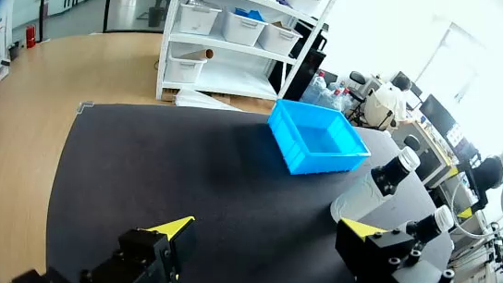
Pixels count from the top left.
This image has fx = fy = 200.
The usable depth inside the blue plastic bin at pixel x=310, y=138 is 7 centimetres.
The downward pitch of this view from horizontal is 41 degrees.
